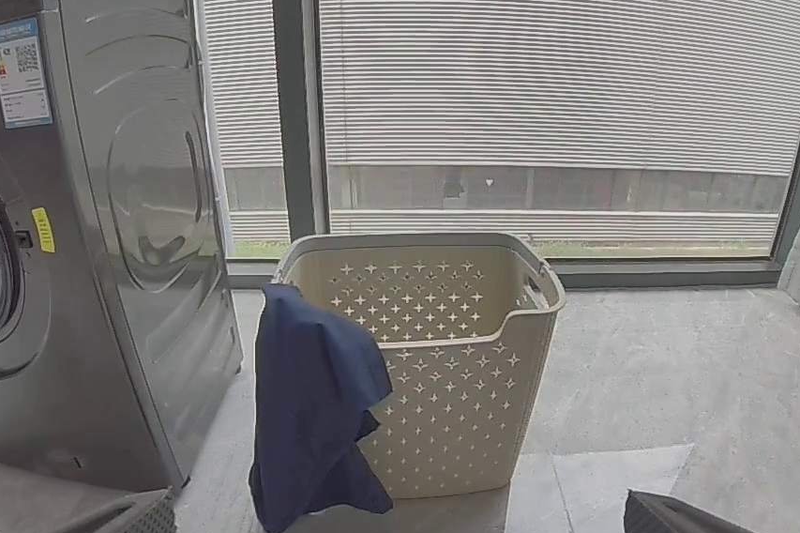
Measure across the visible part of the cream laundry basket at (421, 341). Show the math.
Actual span ≈ 41.4 cm
Opposite edges: (419, 235), (424, 495)
Apparent span = √((424 - 419)² + (495 - 235)²) = 260 px
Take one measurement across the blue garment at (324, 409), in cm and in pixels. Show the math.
Actual span ≈ 13.3 cm
Opposite edges: (256, 409), (369, 409)
Apparent span = 369 - 256 = 113 px
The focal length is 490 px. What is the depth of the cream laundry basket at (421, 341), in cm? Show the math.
Depth = focal length × actual span / apparent span = 490 × 41.4 / 260 = 78.0 cm
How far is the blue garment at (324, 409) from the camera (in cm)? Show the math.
Depth = focal length × actual span / apparent span = 490 × 13.3 / 113 = 57.7 cm
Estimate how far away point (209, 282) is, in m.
0.85
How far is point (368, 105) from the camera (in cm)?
121.4
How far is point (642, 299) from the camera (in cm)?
126.3
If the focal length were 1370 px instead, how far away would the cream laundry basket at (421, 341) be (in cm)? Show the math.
Depth = focal length × actual span / apparent span = 1370 × 41.4 / 260 = 218.1 cm
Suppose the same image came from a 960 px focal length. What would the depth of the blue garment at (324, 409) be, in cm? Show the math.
Depth = focal length × actual span / apparent span = 960 × 13.3 / 113 = 113.0 cm
